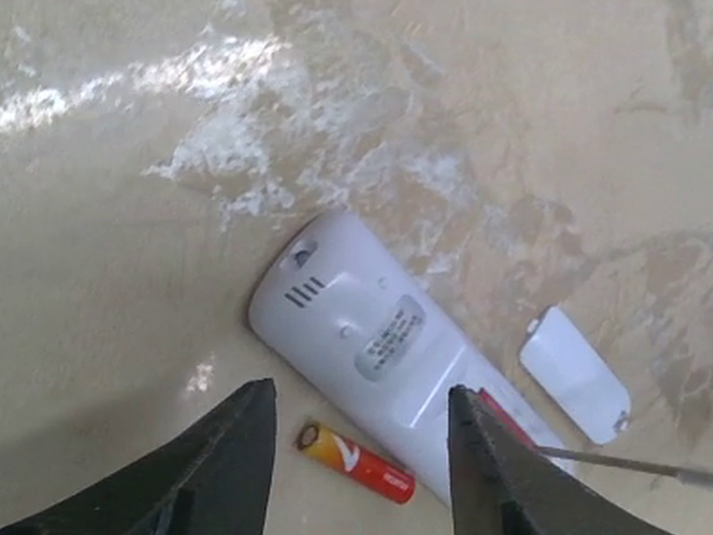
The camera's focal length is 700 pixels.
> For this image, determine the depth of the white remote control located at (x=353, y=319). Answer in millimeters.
Roughly 198 mm
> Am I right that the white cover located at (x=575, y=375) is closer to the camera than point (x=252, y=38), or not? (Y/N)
N
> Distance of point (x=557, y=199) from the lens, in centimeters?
Roughly 26.6 cm
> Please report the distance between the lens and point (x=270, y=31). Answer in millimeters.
Roughly 205 mm
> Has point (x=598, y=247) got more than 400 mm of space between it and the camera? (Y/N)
N
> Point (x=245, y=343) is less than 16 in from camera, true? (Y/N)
Y
